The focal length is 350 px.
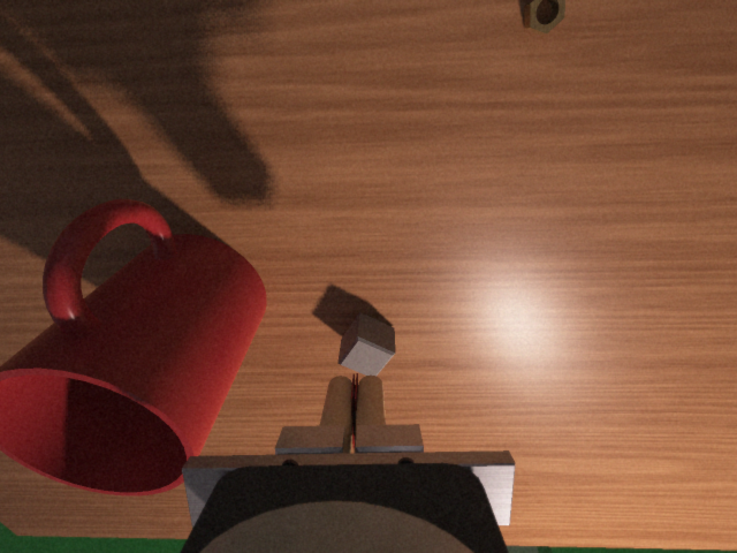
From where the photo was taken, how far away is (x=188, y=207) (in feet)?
0.620

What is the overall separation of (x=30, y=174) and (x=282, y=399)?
0.662 ft

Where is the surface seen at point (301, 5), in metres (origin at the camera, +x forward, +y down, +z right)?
(0.141, -0.108, -0.027)

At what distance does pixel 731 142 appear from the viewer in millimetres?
162

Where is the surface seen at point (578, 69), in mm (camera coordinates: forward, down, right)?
(150, -88, 89)

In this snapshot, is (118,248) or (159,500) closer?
(118,248)

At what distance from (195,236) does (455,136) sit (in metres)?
0.147

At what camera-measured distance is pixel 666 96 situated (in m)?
0.154

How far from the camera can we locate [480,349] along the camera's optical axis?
0.235m

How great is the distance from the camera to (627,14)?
5.48 inches

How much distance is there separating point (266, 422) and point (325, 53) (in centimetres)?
26.0

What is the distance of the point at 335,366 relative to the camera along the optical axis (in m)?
0.249

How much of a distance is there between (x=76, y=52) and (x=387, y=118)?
137 millimetres

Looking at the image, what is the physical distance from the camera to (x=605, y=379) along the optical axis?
24.6cm

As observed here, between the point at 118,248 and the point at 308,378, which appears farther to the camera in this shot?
the point at 308,378

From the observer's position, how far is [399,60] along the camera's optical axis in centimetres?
15.0
